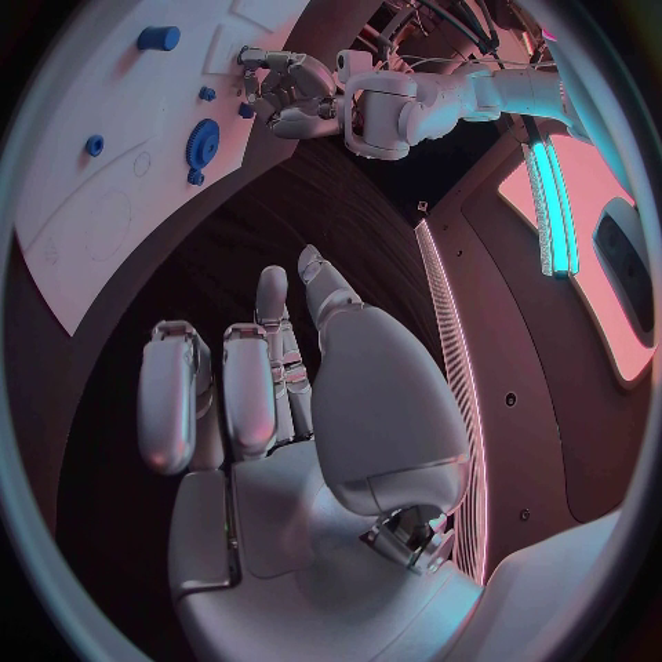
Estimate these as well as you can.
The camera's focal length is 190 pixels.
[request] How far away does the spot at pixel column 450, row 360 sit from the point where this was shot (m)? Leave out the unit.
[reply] 1.35
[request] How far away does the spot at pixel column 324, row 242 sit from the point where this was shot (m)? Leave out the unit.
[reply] 1.07
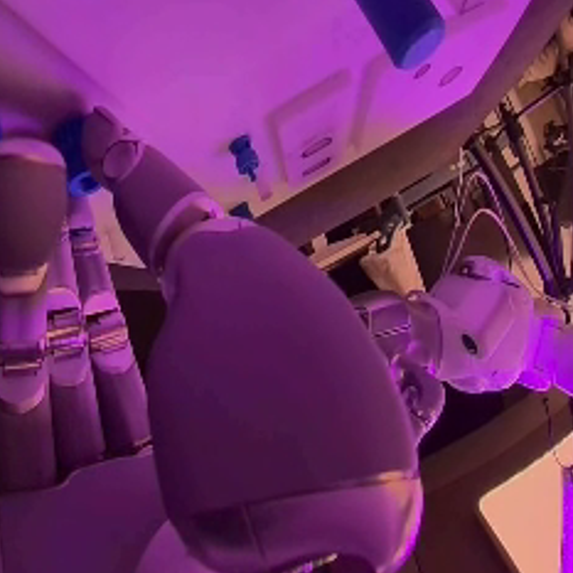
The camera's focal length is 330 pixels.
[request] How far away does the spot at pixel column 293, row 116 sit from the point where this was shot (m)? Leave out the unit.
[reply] 0.18
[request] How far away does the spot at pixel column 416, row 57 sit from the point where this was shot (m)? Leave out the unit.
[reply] 0.08
